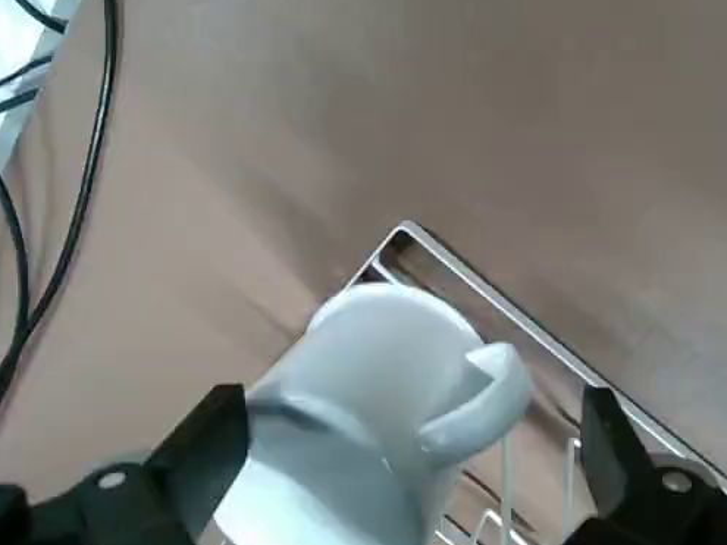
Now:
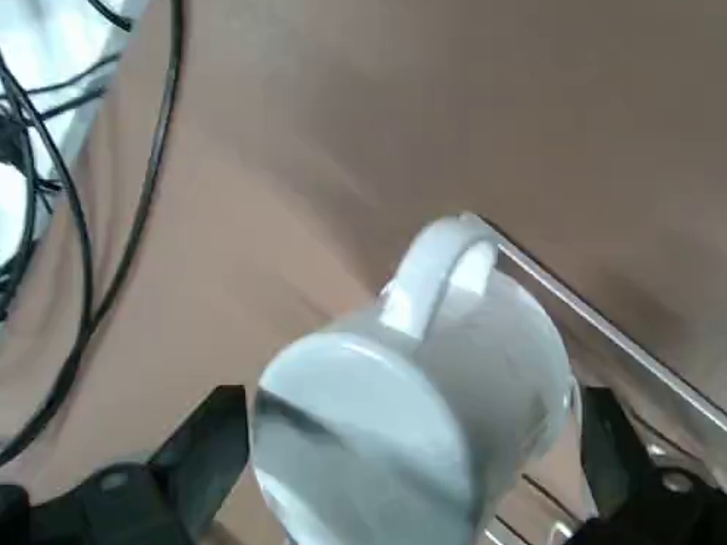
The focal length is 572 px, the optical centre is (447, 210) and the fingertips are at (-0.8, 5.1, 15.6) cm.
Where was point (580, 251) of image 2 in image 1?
[510, 254]
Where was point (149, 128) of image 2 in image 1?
[85, 129]
